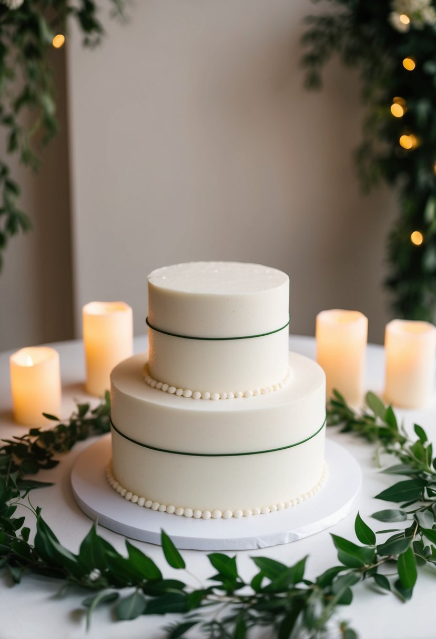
Q: What's the distance to the green ribbon trim @ (216, 454) from the camera position in cm?
A: 108.2 cm from the camera.
Q: Ignore everything else; how wide is the pillar candle @ (105, 341) in cm?
A: I'd estimate 6.9 cm.
Q: How far into the scene is the pearl bead border @ (215, 512), counting from the camera in cm?
A: Estimated at 109.3 cm.
Q: the depth at the bottom cake tier @ (216, 444) in cm?
A: 108.0 cm.
